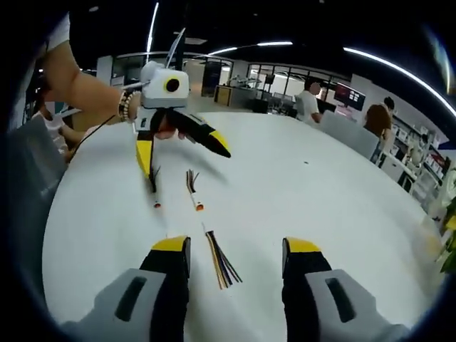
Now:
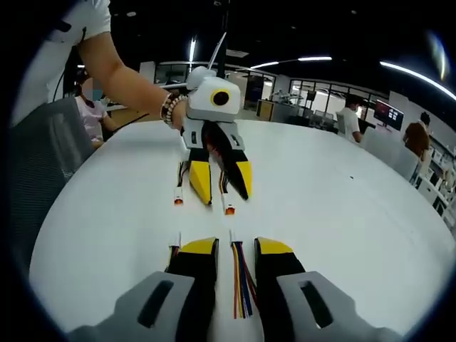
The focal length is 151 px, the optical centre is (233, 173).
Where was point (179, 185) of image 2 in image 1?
[154, 191]
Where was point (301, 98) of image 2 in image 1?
[259, 82]
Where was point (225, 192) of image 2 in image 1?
[193, 191]
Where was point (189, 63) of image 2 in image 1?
[147, 54]
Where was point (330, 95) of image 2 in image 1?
[289, 77]
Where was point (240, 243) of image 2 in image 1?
[212, 232]
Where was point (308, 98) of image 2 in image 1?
[266, 82]
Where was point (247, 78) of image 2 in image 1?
[205, 64]
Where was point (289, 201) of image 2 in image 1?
[247, 191]
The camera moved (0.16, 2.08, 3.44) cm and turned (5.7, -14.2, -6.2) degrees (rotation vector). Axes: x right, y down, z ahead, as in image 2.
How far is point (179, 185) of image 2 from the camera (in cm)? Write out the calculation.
Same point in image 1: (154, 191)
Lens distortion: too large to triangulate
Estimated depth ~ 19.1 cm
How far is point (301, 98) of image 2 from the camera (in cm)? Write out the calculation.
Same point in image 1: (259, 82)
Lens distortion: too large to triangulate
Estimated depth ~ 472.5 cm
